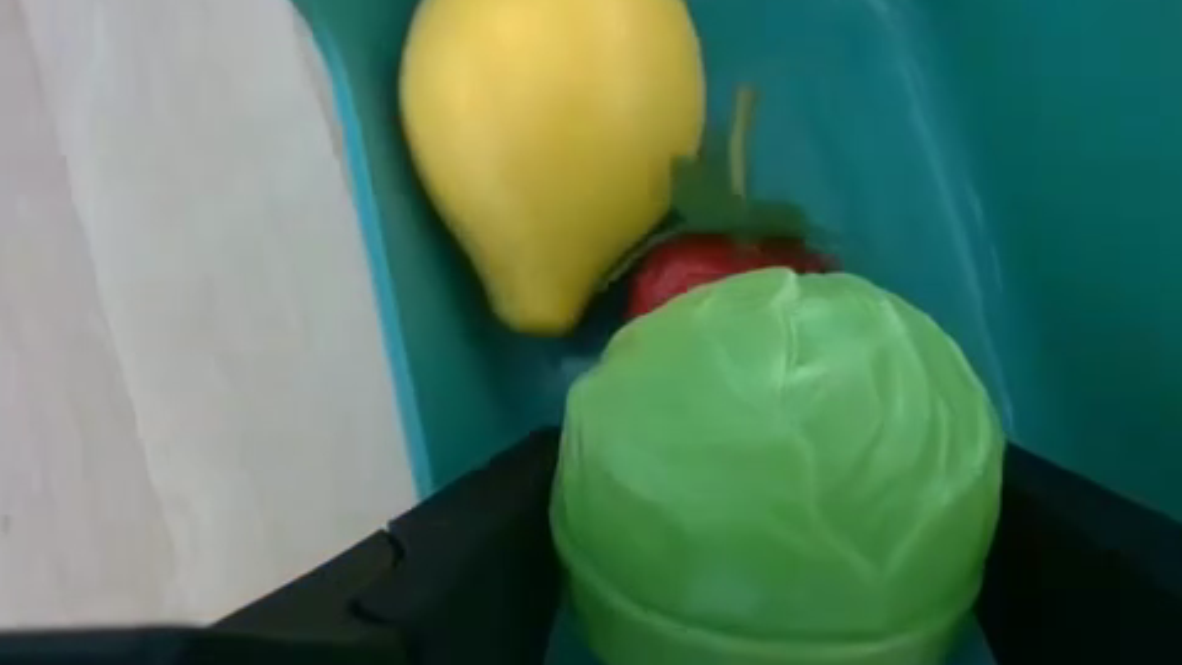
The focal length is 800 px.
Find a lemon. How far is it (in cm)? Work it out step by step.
Pixel: (555, 102)
Edge pixels: (423, 188), (695, 33)
Span in pixels = sqrt((695 - 423)**2 + (188 - 33)**2) = 313 px
Real span ~ 4.4 cm
Depth = focal length * real span / span in pixels = 800 * 4.4 / 313 = 11.2 cm
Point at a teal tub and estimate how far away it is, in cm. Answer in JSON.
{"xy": [1180, 249], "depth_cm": 9.6}
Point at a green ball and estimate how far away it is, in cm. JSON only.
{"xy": [776, 493], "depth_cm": 7.0}
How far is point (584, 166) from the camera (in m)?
0.107
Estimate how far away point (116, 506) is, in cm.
13.3
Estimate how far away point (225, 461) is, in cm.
13.4
